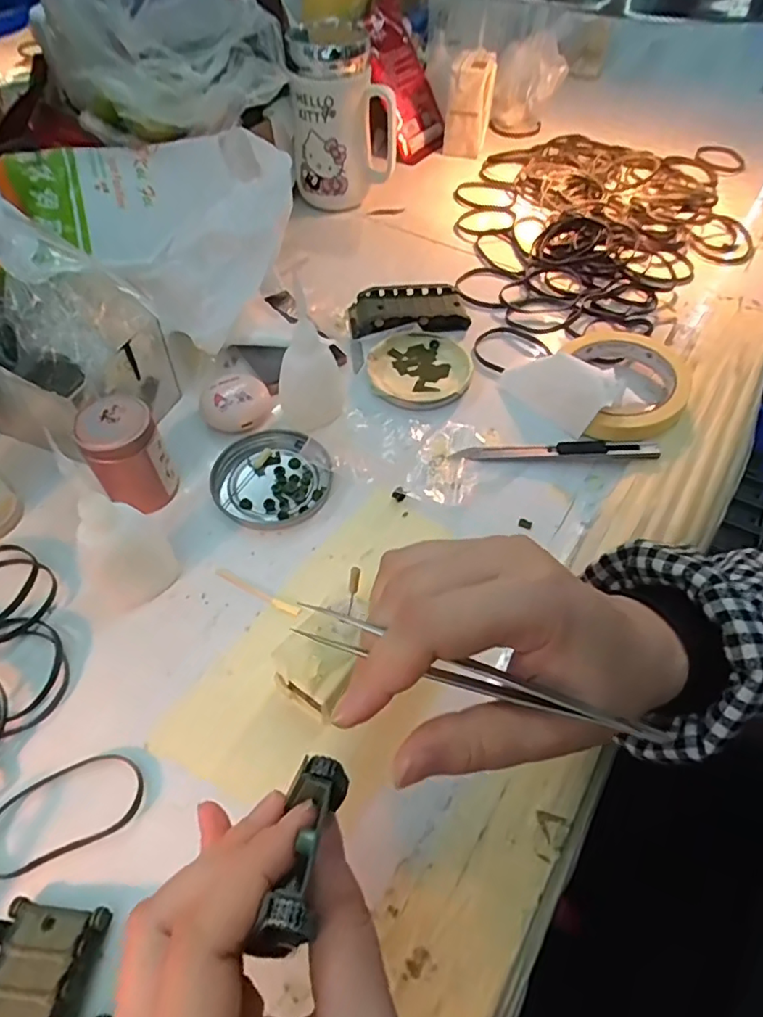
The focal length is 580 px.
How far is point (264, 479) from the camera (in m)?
0.39
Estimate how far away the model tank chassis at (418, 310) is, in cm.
48.9
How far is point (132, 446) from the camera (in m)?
0.34
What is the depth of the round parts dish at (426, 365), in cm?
45.2
